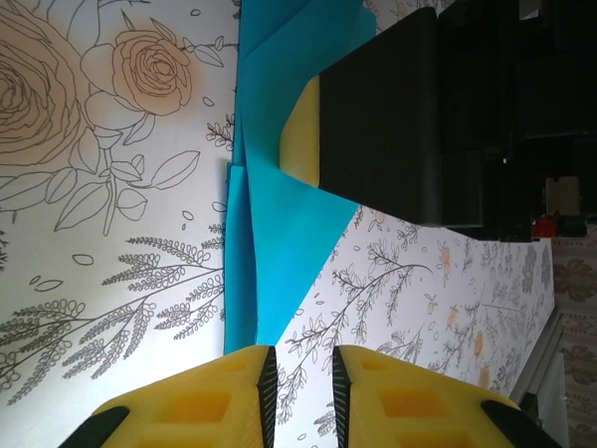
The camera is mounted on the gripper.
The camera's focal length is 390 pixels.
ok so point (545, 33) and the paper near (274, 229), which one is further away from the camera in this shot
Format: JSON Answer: {"estimate": "paper near (274, 229)"}
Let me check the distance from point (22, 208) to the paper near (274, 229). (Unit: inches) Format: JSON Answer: {"estimate_in": 3.3}
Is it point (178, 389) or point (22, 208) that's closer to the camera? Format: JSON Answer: {"estimate": "point (178, 389)"}
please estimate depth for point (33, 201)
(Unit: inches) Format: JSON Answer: {"estimate_in": 3.8}
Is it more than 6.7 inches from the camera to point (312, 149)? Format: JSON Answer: {"estimate": false}
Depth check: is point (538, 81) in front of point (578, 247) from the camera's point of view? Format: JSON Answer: {"estimate": true}
